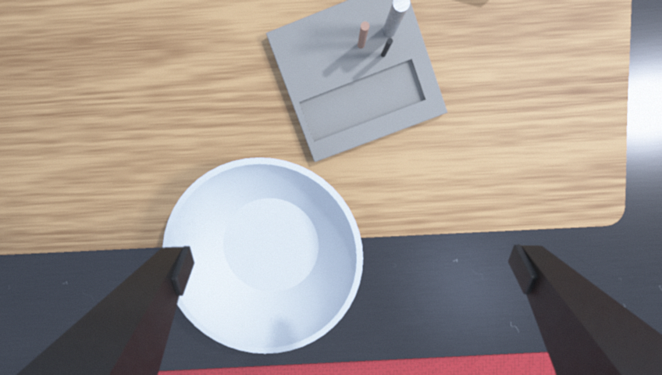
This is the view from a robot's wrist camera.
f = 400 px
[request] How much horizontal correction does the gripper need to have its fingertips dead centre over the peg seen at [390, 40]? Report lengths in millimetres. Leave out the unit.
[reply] 111
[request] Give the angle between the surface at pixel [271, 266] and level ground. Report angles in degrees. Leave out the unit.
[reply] 0
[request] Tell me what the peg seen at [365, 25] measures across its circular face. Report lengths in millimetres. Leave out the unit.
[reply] 6
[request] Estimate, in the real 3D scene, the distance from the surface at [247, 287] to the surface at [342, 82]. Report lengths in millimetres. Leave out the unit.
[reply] 200
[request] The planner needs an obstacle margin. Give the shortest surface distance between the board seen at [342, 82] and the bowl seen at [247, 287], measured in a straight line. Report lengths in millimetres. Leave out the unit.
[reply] 21
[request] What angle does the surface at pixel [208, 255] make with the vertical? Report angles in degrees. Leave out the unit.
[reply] 46
